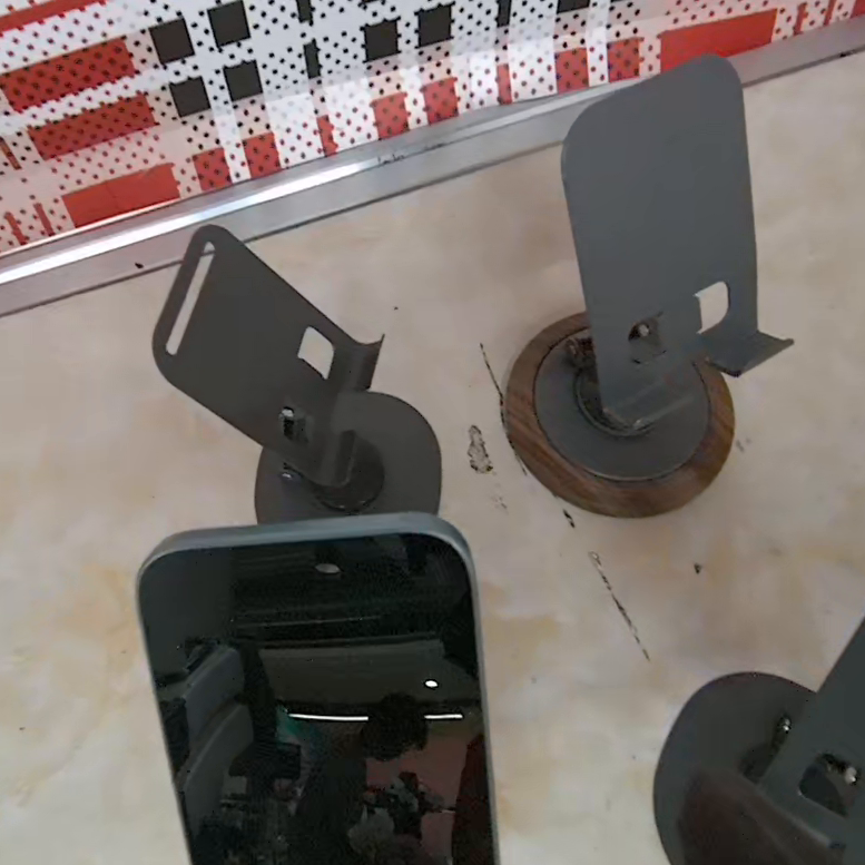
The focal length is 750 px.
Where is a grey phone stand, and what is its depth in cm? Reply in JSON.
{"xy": [617, 404], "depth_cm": 26.4}
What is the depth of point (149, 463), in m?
0.350
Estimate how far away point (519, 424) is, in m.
0.327
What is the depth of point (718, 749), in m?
0.266
